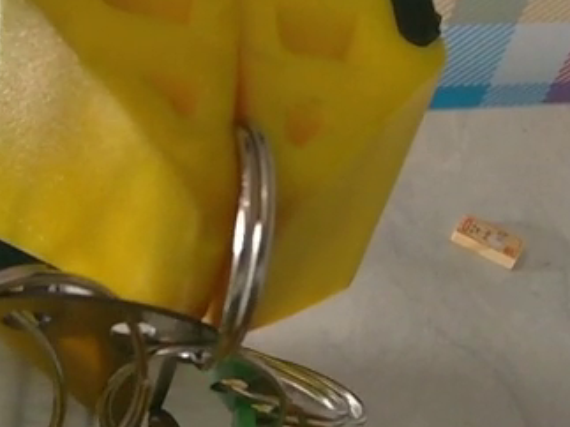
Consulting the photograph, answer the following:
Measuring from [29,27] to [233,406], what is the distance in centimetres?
4.8

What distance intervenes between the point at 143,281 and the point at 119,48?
2.2 cm

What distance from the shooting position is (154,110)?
6.0 centimetres

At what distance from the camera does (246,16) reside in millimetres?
72

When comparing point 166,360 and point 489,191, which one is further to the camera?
point 489,191

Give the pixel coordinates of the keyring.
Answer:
(247, 216)

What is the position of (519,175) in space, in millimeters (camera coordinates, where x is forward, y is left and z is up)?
(769, -242, 40)

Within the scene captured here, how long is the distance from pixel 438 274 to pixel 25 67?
619 mm

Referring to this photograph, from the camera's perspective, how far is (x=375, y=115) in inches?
2.78

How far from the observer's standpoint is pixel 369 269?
0.649 metres

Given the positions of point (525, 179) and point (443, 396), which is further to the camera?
point (525, 179)

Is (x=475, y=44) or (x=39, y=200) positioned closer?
(x=39, y=200)

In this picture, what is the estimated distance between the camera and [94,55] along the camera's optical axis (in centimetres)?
6.2

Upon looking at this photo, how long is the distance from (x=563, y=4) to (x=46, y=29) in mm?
865

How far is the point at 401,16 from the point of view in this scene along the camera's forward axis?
8.2 centimetres

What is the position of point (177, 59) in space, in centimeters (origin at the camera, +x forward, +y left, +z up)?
(6.4, 1.0, 1.4)

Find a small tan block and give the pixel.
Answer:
(489, 242)

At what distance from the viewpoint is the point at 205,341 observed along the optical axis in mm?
62

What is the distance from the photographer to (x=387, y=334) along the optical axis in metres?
0.605
